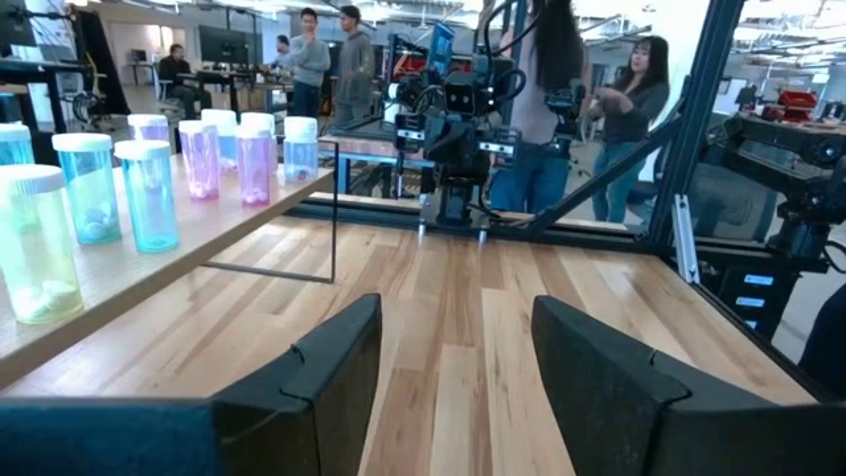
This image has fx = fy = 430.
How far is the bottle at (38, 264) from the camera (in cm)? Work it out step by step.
Actual size ≈ 6.5 cm
Opposite edges: (23, 166), (47, 321)
Size in the image = √((47 - 23)² + (321 - 166)²) = 157 px
Depth = focal length × actual size / size in the image = 430 × 6.5 / 157 = 17.8 cm
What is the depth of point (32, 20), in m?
3.21
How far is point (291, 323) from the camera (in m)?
0.45
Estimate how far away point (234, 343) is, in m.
0.41
